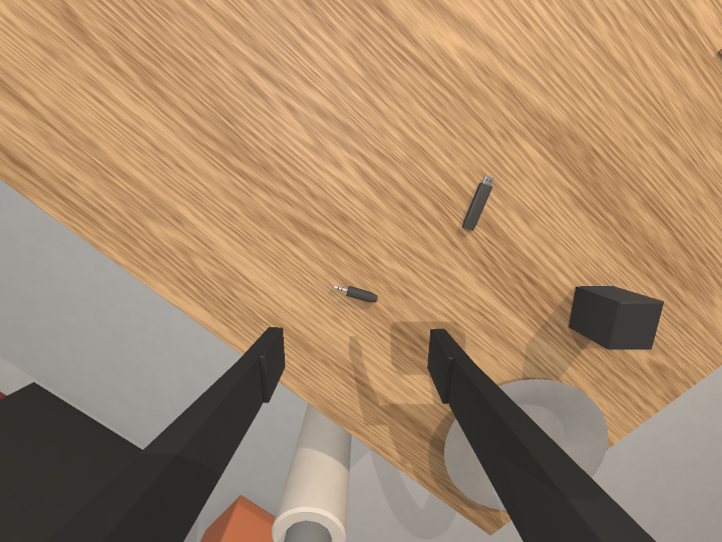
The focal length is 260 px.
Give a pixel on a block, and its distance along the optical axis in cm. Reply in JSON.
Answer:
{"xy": [615, 317], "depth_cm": 21.5}

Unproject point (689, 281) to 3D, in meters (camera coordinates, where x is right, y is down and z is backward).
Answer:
(0.321, 0.010, -0.254)

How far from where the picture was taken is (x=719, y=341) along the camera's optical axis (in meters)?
0.268

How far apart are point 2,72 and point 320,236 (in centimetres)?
29.8

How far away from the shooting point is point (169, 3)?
208 millimetres

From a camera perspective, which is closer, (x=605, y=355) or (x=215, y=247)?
(x=215, y=247)

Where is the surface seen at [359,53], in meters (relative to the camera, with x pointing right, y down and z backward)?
(-0.001, -0.179, -0.214)

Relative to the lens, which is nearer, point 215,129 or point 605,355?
point 215,129

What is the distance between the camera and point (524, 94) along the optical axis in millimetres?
219

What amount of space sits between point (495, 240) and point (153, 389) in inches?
54.00

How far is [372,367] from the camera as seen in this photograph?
28.0 cm

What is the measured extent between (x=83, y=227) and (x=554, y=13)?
1.480 ft

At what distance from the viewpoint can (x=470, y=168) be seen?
0.764 ft

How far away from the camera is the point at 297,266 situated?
0.838 feet

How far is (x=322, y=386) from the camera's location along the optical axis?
0.286 meters

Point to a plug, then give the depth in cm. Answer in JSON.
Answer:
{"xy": [358, 293], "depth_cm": 25.1}

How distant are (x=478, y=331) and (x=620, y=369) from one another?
0.525ft

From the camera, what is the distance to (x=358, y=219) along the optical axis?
244 millimetres

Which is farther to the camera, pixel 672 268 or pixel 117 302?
pixel 117 302

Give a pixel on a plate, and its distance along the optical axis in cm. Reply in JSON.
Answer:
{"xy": [553, 416], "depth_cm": 28.6}
